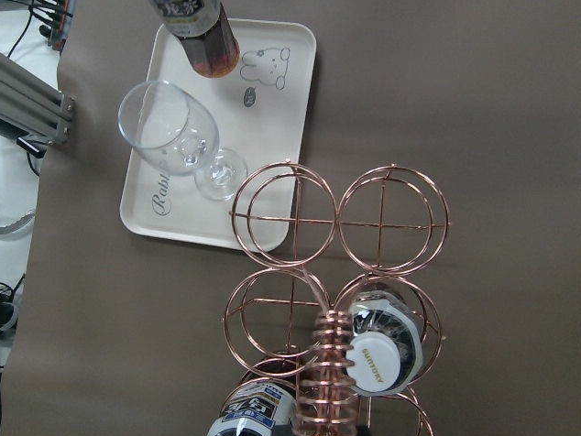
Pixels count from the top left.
### Using depth, how far is the surface at (236, 124) from the surface at (154, 388)? Report lengths in meters. Format: JSON
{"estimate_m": 0.348}

### Depth reading at the surface at (351, 179)? Report lengths in meters. Format: JSON
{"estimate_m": 0.531}

### How far away does the surface at (191, 55) sit from the point where this was shot? Report lengths in meters. Format: JSON
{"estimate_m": 0.469}

### From this vantage point, how far off is the surface at (236, 124)? Report lengths in meters. Format: JSON
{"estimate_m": 0.559}

### Find the depth of the surface at (527, 136). Report lengths in meters. Format: JSON
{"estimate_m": 0.513}

### How much is the distance from the surface at (527, 136) to the surface at (435, 394)? Report lengths in meters. Format: JSON
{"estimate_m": 0.324}

### Report the depth value at the surface at (435, 394). Report lengths in meters. Format: JSON
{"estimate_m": 0.481}

